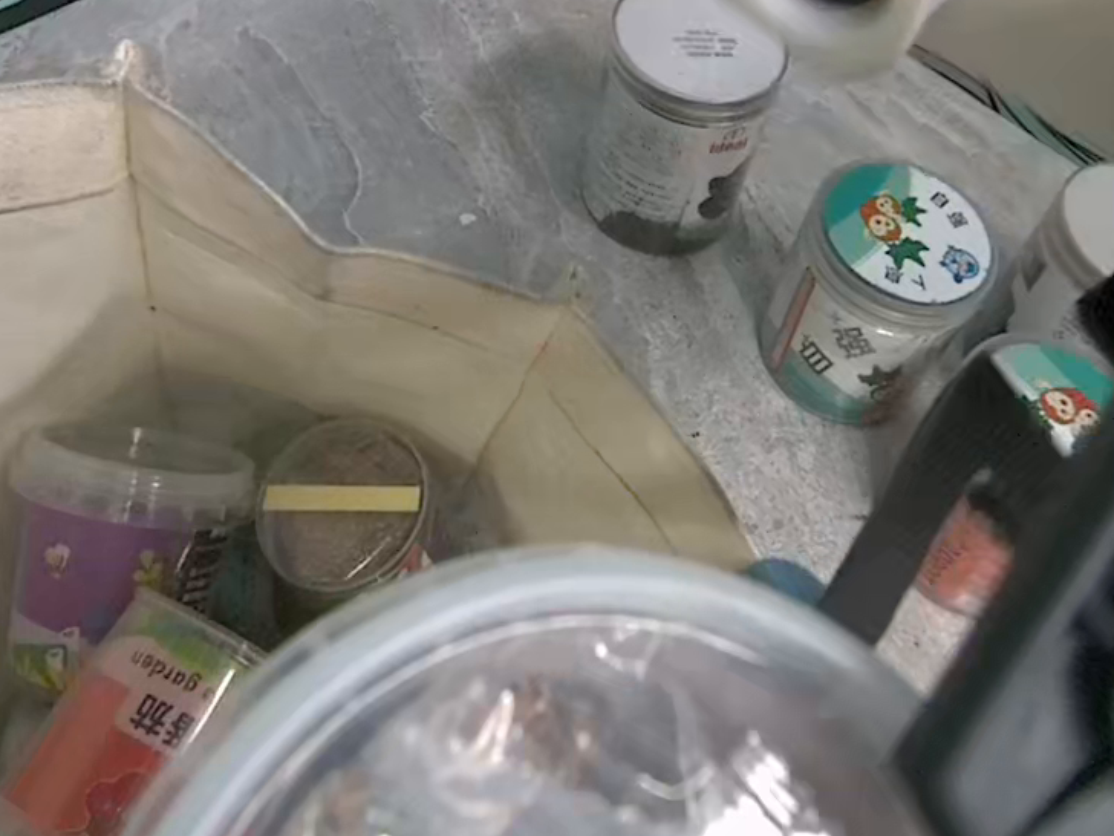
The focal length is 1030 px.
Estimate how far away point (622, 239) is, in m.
0.541
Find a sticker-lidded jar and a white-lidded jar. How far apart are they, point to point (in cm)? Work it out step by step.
Sticker-lidded jar: at (689, 80), depth: about 47.2 cm
White-lidded jar: at (1087, 241), depth: about 44.9 cm
Difference across the image: about 18.6 cm
Depth difference = 47.2 - 44.9 = 2.3 cm
Distance = sqrt(difference across the image^2 + depth difference^2) = sqrt(18.6^2 + 2.3^2) = 18.7 cm
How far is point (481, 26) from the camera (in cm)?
62.3
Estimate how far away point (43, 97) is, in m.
0.221
